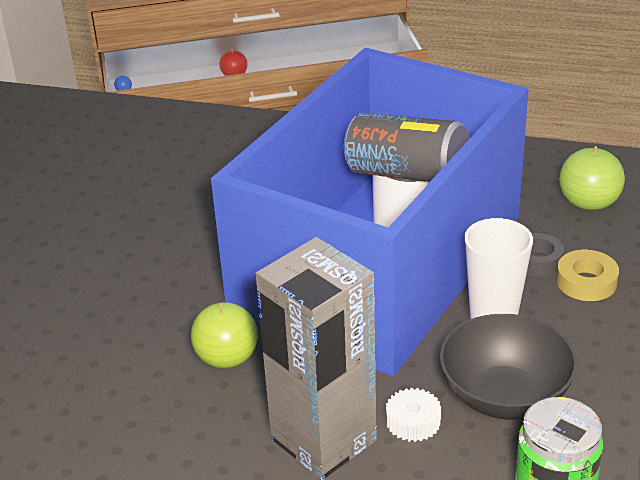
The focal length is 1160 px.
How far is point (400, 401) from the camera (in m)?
1.08
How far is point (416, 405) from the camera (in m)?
1.08
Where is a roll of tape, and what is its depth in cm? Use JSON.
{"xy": [548, 261], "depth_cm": 123.4}
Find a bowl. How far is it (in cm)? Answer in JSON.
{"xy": [507, 363], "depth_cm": 112.9}
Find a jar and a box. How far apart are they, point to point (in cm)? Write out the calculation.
Jar: pixel (559, 442), depth ≈ 92.0 cm
Box: pixel (319, 355), depth ≈ 94.1 cm
Offset in the image plane ≈ 20.2 cm
Depth offset = 94.1 − 92.0 = 2.1 cm
Straight-line distance = √(offset in the image plane² + depth offset²) = √(20.2² + 2.1²) = 20.3 cm
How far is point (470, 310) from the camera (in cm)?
116.6
